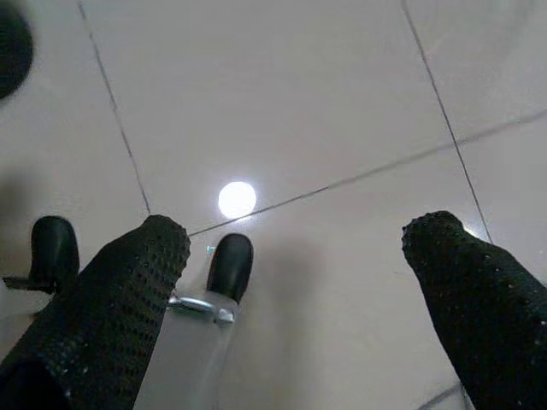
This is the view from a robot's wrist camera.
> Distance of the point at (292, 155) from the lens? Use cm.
It's roughly 61.5 centimeters from the lens.
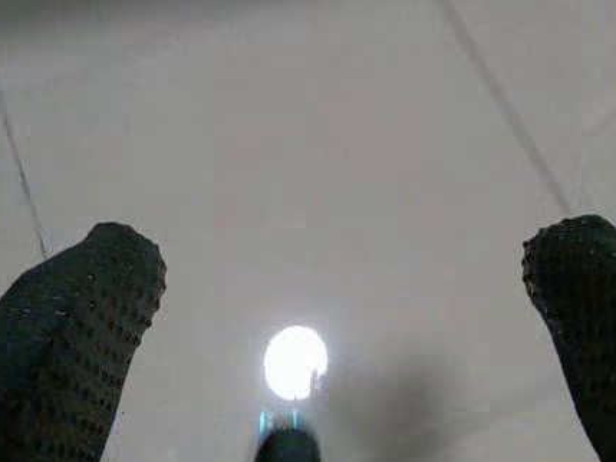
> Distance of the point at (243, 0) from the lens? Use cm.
It's roughly 76.2 centimeters from the lens.
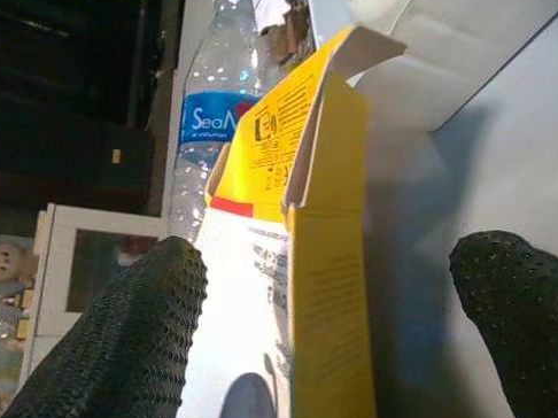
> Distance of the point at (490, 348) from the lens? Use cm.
It's roughly 8.3 centimeters from the lens.
